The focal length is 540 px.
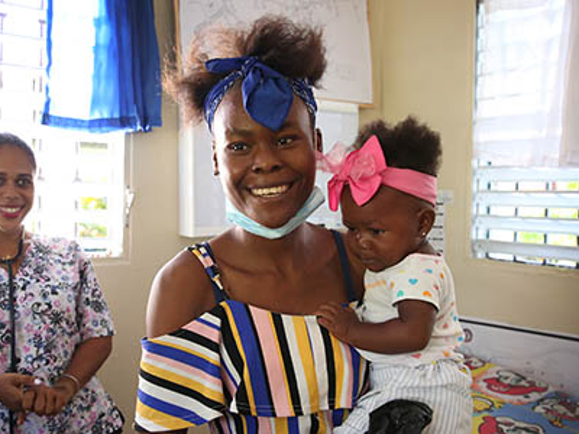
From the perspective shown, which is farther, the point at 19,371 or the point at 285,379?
the point at 19,371

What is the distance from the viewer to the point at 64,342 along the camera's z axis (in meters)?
2.11

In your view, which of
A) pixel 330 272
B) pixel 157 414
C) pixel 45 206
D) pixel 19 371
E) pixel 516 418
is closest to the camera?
pixel 157 414

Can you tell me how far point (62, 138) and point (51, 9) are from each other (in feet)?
2.11

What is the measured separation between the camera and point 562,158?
2.69 metres

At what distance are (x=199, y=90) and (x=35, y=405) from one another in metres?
1.30

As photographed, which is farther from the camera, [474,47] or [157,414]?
[474,47]

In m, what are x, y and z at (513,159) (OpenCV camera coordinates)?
(1.17, -0.30, 2.92)

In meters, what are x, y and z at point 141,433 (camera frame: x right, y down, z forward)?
(-0.32, 0.46, 1.15)

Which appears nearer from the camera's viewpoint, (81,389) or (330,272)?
(330,272)

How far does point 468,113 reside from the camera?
3.23m

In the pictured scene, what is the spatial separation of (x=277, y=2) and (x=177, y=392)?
2686mm

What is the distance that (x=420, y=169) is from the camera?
4.82 feet

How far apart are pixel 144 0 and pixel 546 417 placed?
279 centimetres

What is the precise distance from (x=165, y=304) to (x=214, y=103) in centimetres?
47

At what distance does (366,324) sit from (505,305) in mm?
2073

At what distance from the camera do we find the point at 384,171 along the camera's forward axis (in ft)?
4.66

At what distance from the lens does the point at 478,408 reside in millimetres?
2455

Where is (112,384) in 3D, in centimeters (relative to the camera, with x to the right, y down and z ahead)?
(-98, 93, 298)

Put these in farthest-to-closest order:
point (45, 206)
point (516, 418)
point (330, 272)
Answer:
point (45, 206)
point (516, 418)
point (330, 272)

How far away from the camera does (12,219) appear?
2064mm

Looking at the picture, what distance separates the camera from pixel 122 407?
9.87 ft

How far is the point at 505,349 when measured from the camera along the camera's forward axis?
2.99 m
